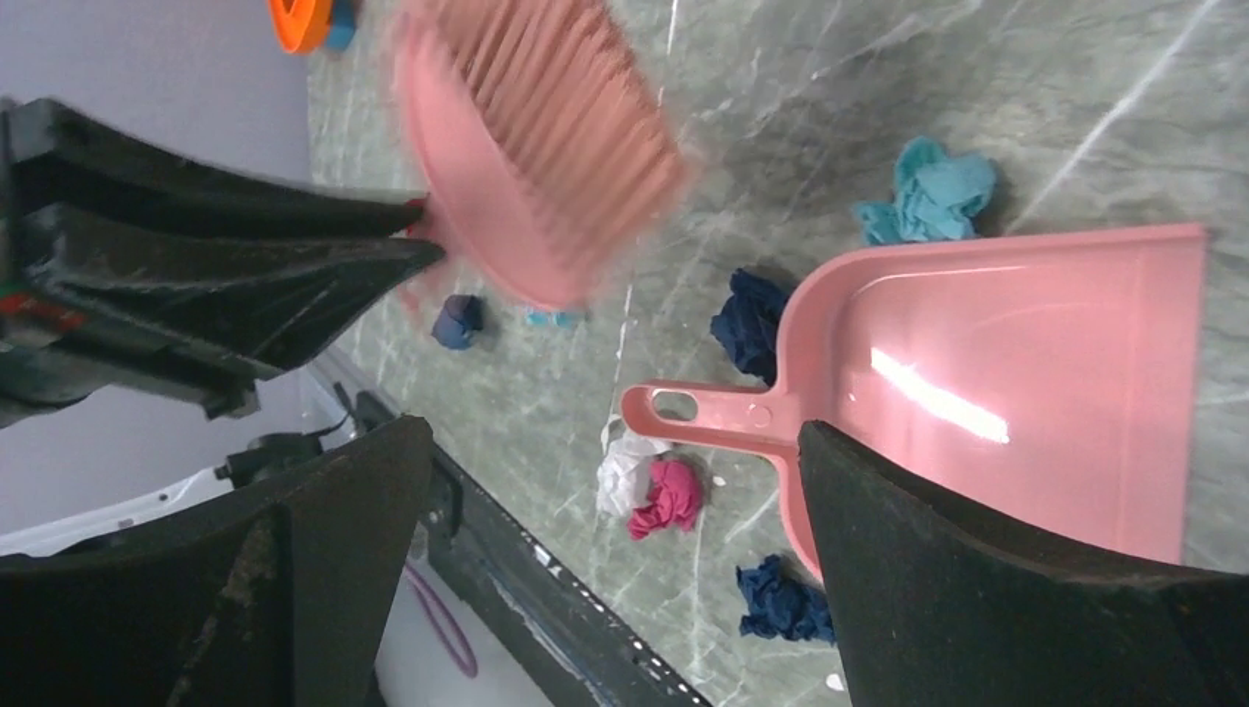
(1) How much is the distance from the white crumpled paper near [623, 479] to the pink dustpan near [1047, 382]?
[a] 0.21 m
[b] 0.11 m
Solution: [a] 0.21 m
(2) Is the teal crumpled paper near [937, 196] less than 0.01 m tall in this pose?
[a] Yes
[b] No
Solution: [b] No
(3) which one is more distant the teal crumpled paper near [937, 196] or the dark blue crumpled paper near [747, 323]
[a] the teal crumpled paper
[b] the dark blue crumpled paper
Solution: [b] the dark blue crumpled paper
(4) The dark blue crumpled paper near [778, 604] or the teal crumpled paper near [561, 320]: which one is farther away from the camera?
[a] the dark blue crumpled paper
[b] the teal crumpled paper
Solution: [b] the teal crumpled paper
